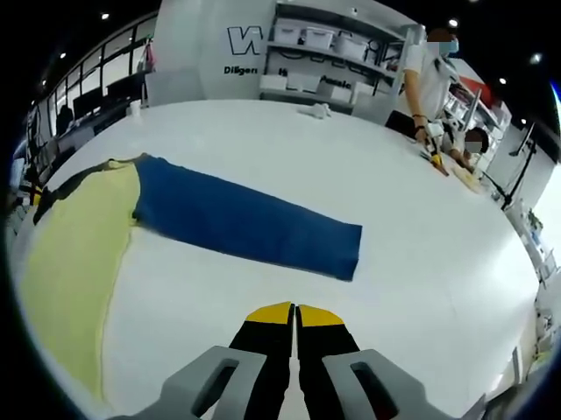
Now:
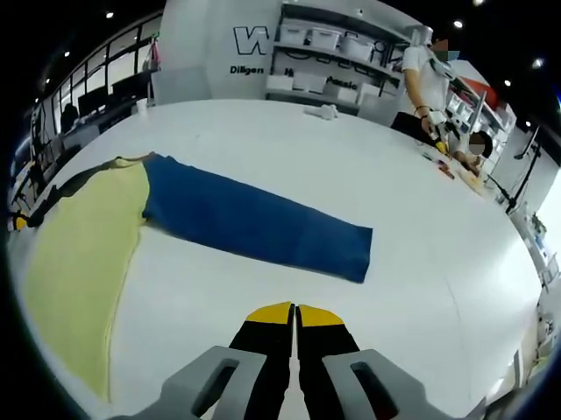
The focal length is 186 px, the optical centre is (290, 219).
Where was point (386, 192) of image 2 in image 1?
[378, 190]
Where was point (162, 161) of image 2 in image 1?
[153, 162]
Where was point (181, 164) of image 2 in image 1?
[172, 164]
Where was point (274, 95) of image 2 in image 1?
[268, 95]
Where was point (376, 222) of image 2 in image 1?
[366, 220]
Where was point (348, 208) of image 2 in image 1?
[339, 207]
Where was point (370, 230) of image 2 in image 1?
[359, 228]
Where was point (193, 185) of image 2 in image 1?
[184, 185]
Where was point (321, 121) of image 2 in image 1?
[314, 120]
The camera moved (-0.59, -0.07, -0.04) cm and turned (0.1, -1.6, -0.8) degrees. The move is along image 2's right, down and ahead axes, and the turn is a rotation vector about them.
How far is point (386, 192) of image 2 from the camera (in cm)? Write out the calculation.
Same point in image 1: (378, 190)
Lens distortion: too large to triangulate
Depth by eye ≈ 32.8 cm
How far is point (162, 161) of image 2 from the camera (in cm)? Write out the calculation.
Same point in image 1: (153, 162)
Lens distortion: too large to triangulate
Depth by eye ≈ 28.5 cm
